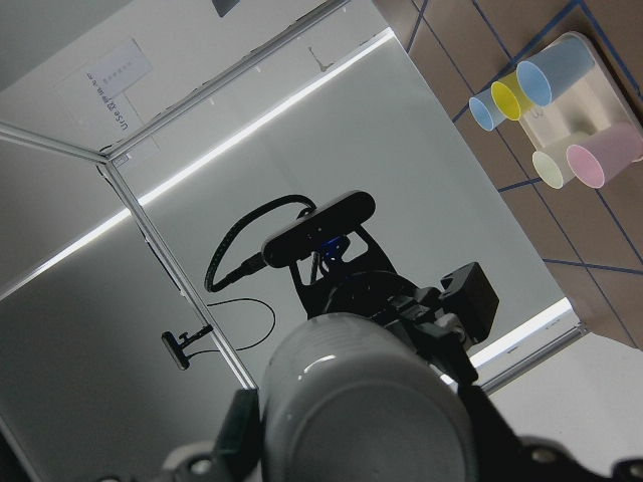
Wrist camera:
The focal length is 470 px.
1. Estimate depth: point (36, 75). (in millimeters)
2627
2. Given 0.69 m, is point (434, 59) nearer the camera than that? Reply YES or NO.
NO
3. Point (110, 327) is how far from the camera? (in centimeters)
262.0
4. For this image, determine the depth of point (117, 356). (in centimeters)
262.2
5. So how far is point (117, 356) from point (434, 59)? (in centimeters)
231.3
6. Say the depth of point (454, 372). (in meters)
0.194
